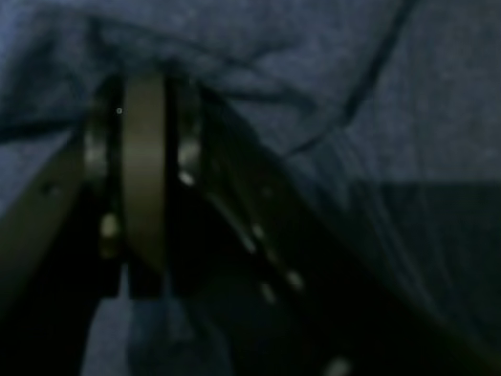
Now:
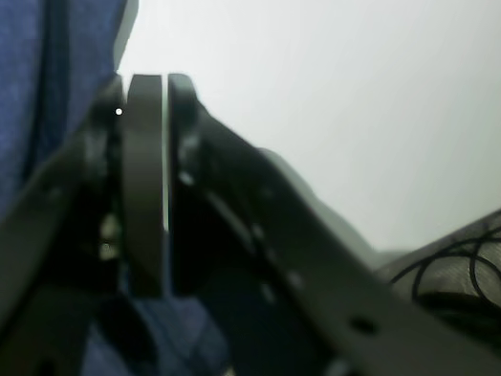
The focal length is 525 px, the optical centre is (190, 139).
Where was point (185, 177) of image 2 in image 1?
on the gripper
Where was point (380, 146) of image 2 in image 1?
out of view
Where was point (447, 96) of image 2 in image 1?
out of view
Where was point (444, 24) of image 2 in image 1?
out of view
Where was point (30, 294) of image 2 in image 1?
on the gripper
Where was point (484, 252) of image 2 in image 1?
out of view
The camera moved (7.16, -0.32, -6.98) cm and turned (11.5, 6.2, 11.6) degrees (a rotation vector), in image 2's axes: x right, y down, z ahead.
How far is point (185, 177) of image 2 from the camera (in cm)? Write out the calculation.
Match in image 1: it moves with the camera, so can't triangulate
Depth: about 9.2 cm
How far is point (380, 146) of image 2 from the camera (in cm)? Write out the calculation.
Match in image 1: out of view, so can't triangulate
Depth: about 17.8 cm
